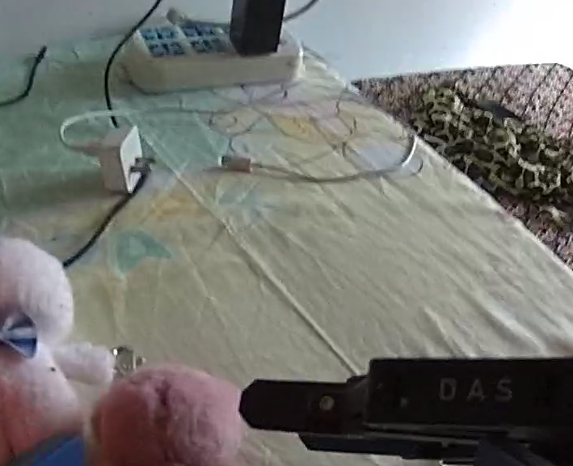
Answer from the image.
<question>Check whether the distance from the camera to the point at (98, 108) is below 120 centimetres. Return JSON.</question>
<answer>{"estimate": true}</answer>
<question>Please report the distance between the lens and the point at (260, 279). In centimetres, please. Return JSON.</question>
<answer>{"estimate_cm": 36.3}</answer>
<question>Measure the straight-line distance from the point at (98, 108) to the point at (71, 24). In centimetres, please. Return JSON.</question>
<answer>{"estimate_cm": 15.6}</answer>
